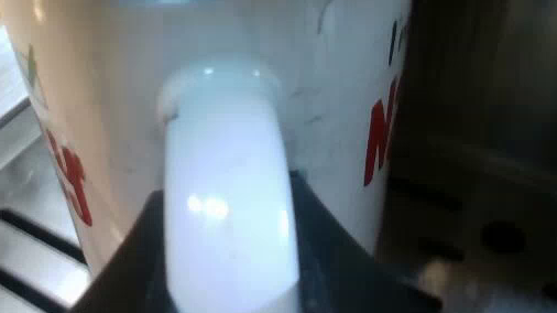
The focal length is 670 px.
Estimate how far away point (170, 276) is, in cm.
8.1
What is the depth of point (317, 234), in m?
0.09
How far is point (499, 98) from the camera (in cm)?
16.8
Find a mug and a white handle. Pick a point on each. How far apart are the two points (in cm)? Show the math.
Mug: at (194, 14), depth ~ 9.8 cm
White handle: at (227, 180), depth ~ 8.7 cm
Difference in the image plane ~ 2.3 cm
Depth difference = 9.8 - 8.7 = 1.1 cm
Total distance = sqrt(difference in the image plane**2 + depth difference**2) = sqrt(2.3**2 + 1.1**2) = 2.5 cm
